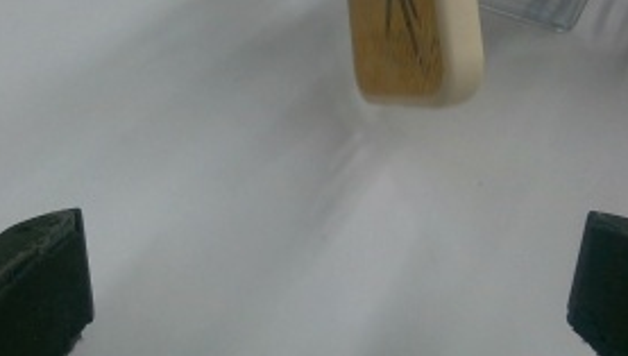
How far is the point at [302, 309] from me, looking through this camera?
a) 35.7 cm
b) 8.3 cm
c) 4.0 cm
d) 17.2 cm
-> d
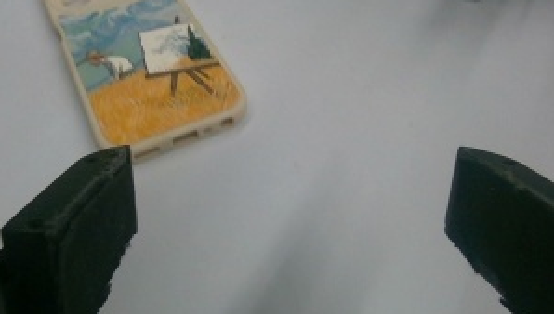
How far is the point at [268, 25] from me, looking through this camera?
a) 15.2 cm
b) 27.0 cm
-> b
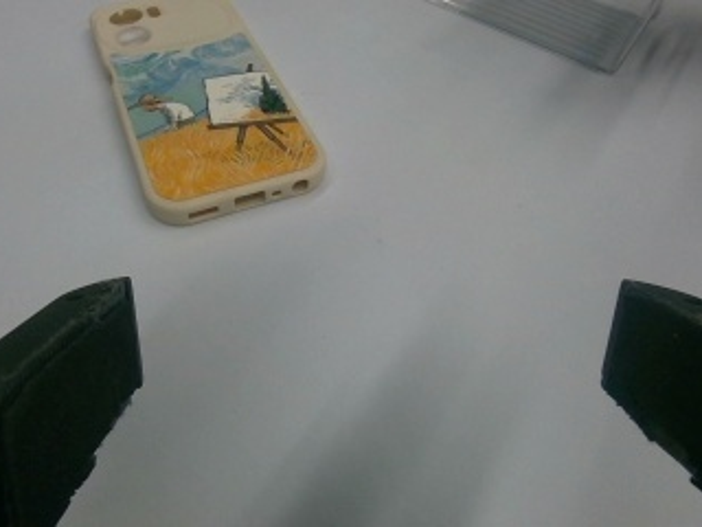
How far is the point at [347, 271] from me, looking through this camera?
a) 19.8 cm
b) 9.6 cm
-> a
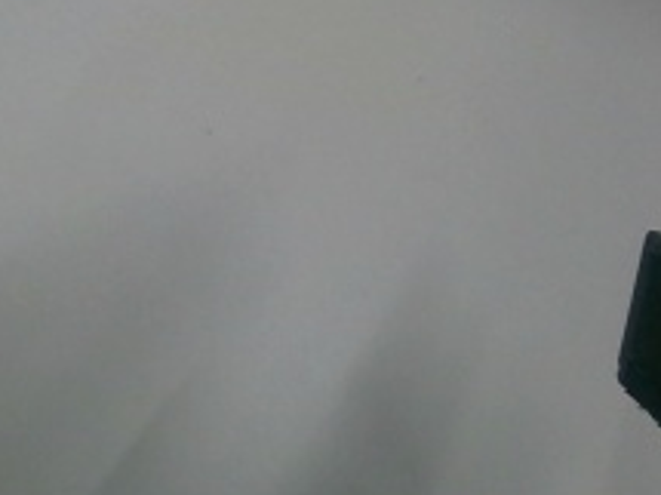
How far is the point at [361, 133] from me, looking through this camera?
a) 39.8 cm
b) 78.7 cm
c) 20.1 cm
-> c
